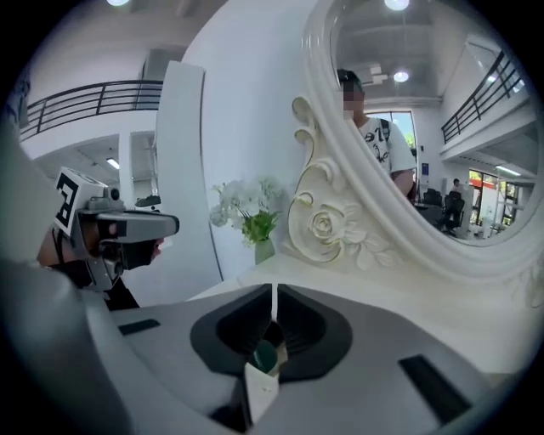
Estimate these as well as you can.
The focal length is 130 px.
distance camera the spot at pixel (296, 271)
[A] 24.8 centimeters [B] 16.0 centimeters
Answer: [A] 24.8 centimeters
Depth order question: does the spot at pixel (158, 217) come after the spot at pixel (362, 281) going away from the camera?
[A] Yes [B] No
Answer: [B] No
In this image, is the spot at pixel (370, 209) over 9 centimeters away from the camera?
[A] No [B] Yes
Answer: [B] Yes
